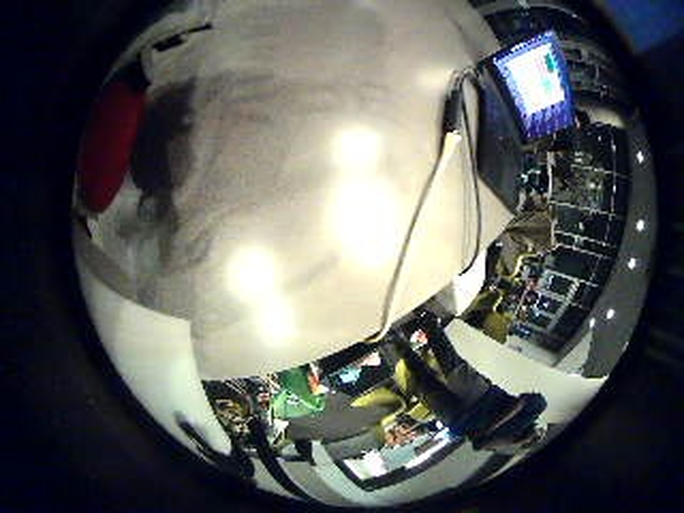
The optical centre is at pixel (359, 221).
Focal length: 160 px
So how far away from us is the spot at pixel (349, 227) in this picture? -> 0.123 meters
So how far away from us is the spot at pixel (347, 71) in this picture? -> 0.099 meters
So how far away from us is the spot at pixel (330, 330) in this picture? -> 0.130 meters
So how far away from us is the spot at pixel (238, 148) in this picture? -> 0.077 meters
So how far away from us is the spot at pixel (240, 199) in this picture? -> 0.083 meters
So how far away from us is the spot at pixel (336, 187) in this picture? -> 0.113 meters
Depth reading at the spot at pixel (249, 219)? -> 0.088 meters
